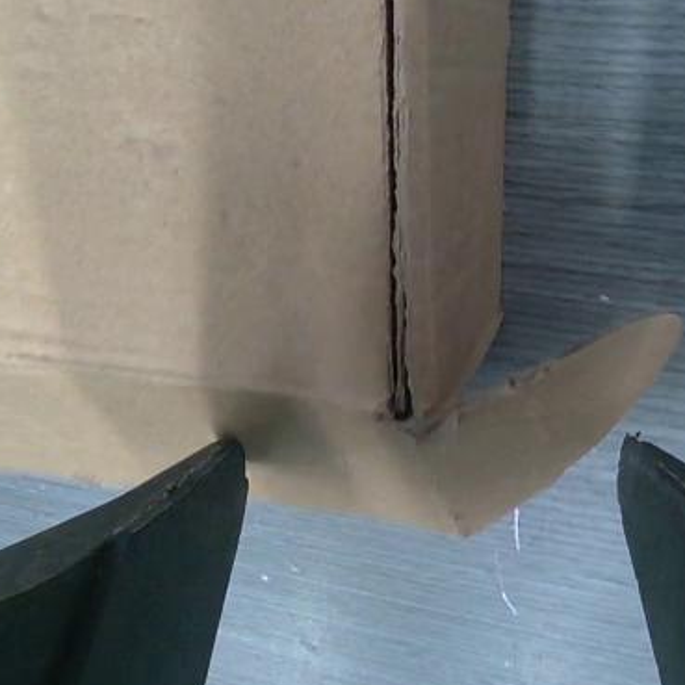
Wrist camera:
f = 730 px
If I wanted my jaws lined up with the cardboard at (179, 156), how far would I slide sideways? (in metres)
Estimate: 0.041m left.
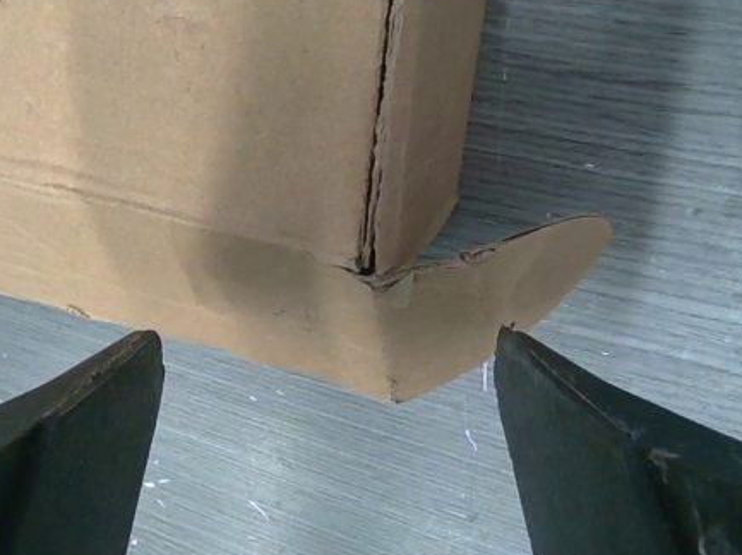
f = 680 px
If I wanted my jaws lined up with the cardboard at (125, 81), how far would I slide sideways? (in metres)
Estimate: 0.040m left.
